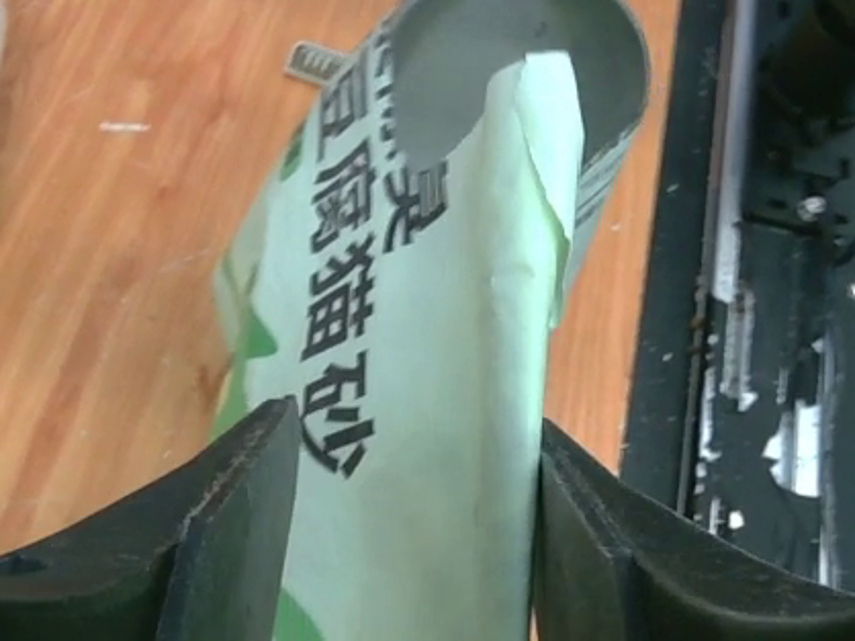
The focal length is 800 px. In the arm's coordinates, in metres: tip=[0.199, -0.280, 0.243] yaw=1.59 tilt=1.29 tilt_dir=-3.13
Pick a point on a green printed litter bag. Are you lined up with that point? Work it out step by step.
Green printed litter bag: at (389, 293)
Spot straight below the gripper: (403, 440)
Offset right in the picture ≈ -0.004 m
Offset up in the picture ≈ 0.036 m
Picture right, in the arm's axes = (cos(yaw), sin(yaw)) = (cos(1.59), sin(1.59)) = (-0.019, 1.000)
Picture up, in the arm's axes = (-sin(yaw), cos(yaw)) = (-1.000, -0.019)
Move = offset right · picture right + offset up · picture up = -0.004 · (-0.019, 1.000) + 0.036 · (-1.000, -0.019) = (-0.036, -0.005) m
Goal = tip + move = (0.199, -0.280) + (-0.036, -0.005) = (0.163, -0.285) m
Distance to move = √((-0.036)² + (-0.005)²) = 0.036 m
Lined up (within 0.02 m)? 0.036 ≥ 0.02, so no
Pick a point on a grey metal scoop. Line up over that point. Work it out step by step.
Grey metal scoop: at (504, 1)
Spot straight below the gripper: (403, 440)
Offset right in the picture ≈ 0.023 m
Offset up in the picture ≈ 0.122 m
Picture right, in the arm's axes = (cos(yaw), sin(yaw)) = (cos(1.59), sin(1.59)) = (-0.019, 1.000)
Picture up, in the arm's axes = (-sin(yaw), cos(yaw)) = (-1.000, -0.019)
Move = offset right · picture right + offset up · picture up = 0.023 · (-0.019, 1.000) + 0.122 · (-1.000, -0.019) = (-0.122, 0.021) m
Goal = tip + move = (0.199, -0.280) + (-0.122, 0.021) = (0.077, -0.259) m
Distance to move = √((-0.122)² + 0.021²) = 0.124 m
Lined up already (within 0.02 m)? 0.124 ≥ 0.02, so no
